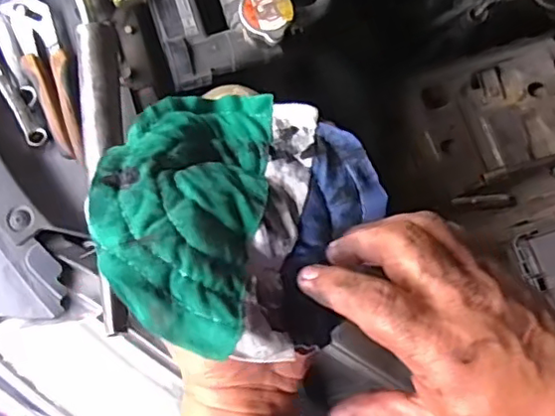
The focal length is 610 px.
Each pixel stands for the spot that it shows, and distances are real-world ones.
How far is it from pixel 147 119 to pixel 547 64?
1.844 feet

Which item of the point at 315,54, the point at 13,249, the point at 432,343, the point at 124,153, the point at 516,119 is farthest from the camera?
the point at 516,119

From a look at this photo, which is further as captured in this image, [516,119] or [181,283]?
[516,119]

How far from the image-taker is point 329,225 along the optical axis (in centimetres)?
37.2

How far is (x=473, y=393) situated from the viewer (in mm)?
279

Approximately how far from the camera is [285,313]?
33.4 centimetres

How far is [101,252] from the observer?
12.53 inches

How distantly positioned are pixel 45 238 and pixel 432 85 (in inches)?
18.62

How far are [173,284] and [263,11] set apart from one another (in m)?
0.27

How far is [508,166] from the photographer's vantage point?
722 mm

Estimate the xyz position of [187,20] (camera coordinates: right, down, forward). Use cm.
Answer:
(-7.8, -16.3, 52.1)

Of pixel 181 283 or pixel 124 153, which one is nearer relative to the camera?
pixel 181 283

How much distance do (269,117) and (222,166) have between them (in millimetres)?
58

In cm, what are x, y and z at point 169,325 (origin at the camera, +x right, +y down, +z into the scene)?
(-5.4, 5.9, 30.6)

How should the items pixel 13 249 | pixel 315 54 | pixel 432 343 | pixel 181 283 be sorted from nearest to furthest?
pixel 432 343 → pixel 181 283 → pixel 13 249 → pixel 315 54

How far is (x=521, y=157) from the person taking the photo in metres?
0.72

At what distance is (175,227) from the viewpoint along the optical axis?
32.3 cm

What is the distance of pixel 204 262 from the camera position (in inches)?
12.49

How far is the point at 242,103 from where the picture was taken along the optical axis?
40.1 centimetres

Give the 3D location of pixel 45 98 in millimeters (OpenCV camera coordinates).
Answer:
(-202, -95, 518)

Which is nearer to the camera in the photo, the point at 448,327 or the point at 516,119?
the point at 448,327

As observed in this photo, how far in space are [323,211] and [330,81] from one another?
328mm

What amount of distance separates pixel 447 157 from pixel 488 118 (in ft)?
0.24
